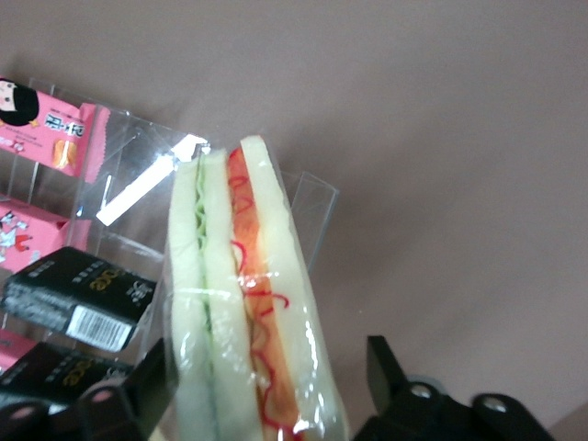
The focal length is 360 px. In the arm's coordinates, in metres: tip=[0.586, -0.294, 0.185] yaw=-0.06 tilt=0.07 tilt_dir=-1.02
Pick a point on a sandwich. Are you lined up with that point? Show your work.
Sandwich: pixel (255, 381)
Spot straight below the gripper: (275, 342)
Error right in the picture ≈ -0.006 m
Error up in the picture ≈ 0.009 m, ignoring height (the point only appears below the landing spot because of the viewpoint)
Picture right, in the arm's axes = (cos(yaw), sin(yaw)) = (cos(-0.06), sin(-0.06)) = (0.998, -0.060)
Picture up, in the arm's axes = (-sin(yaw), cos(yaw)) = (0.060, 0.998)
Move = error right * picture right + error up * picture up = -0.006 * (0.998, -0.060) + 0.009 * (0.060, 0.998) = (-0.005, 0.009) m
New position = tip + move = (0.586, -0.294) + (-0.005, 0.009) = (0.581, -0.285) m
Length of the move = sqrt((-0.005)^2 + 0.009^2) = 0.010 m
Lined up (within 0.02 m)? 0.010 < 0.02, so yes
